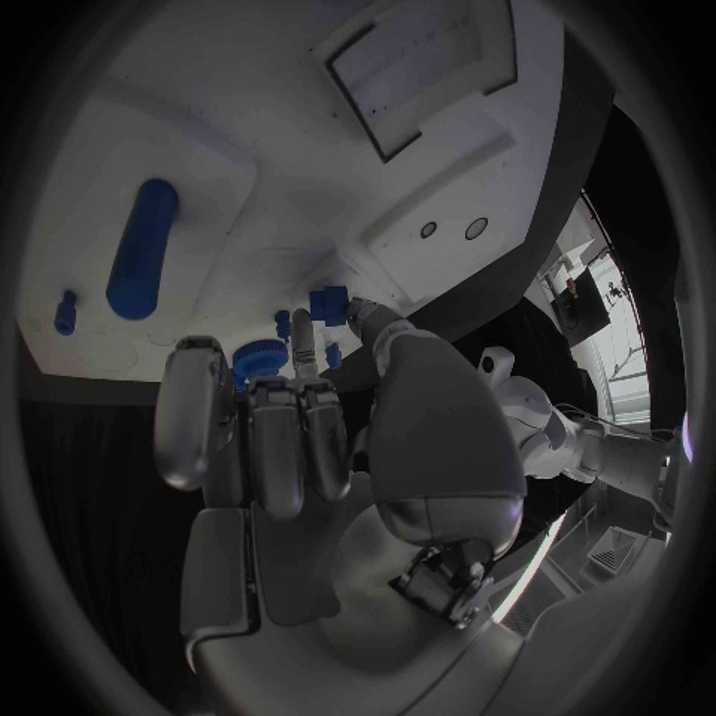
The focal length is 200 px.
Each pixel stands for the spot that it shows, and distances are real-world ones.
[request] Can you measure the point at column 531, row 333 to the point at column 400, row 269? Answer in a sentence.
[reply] A straight line from the point at column 531, row 333 to the point at column 400, row 269 would be 1460mm long.
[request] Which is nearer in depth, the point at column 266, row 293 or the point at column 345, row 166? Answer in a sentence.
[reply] Weighing the point at column 266, row 293 against the point at column 345, row 166 for camera distance, the nearer is the point at column 345, row 166.
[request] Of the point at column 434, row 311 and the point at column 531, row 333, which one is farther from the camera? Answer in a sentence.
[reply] Between the point at column 531, row 333 and the point at column 434, row 311, the more distant from the lens is the point at column 531, row 333.
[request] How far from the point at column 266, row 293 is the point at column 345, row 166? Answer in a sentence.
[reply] A string stretched from the point at column 345, row 166 to the point at column 266, row 293 would measure 88mm.
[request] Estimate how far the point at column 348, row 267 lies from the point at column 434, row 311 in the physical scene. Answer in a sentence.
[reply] As the crow flies, the point at column 434, row 311 to the point at column 348, row 267 is 204mm.
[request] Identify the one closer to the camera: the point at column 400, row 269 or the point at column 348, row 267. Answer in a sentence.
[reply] Comparing the point at column 400, row 269 with the point at column 348, row 267, the nearer to the camera is the point at column 348, row 267.
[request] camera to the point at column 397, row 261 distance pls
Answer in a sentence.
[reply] Seen from the camera, the point at column 397, row 261 lies at a depth of 145mm.
